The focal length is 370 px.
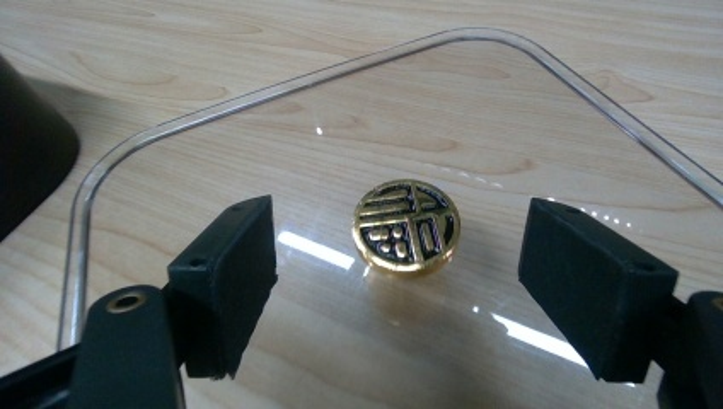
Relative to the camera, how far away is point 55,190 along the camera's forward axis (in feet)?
0.60

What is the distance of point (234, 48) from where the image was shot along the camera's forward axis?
0.788 ft

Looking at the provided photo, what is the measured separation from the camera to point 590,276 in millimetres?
74

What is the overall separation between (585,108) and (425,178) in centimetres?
8.9

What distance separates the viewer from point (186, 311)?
0.222 feet

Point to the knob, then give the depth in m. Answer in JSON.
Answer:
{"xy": [406, 225], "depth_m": 0.112}

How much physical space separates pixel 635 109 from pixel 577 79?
0.03m

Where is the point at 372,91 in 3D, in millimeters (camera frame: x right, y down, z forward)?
(6, -61, 201)

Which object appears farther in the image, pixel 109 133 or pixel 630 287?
pixel 109 133

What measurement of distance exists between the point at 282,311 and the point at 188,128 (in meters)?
0.12

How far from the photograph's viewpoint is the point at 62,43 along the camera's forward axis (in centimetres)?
26.7

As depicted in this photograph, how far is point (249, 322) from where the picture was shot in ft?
0.27

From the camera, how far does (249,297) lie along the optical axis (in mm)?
82

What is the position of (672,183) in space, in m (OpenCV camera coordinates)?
(0.127, -0.009, 0.149)

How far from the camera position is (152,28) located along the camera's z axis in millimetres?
267

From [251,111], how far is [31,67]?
17.9cm

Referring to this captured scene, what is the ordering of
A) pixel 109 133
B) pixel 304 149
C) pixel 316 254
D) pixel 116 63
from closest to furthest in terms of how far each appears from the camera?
pixel 316 254
pixel 304 149
pixel 109 133
pixel 116 63

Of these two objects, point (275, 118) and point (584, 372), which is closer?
point (584, 372)

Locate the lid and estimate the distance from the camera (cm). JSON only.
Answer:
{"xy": [256, 154], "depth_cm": 18.2}
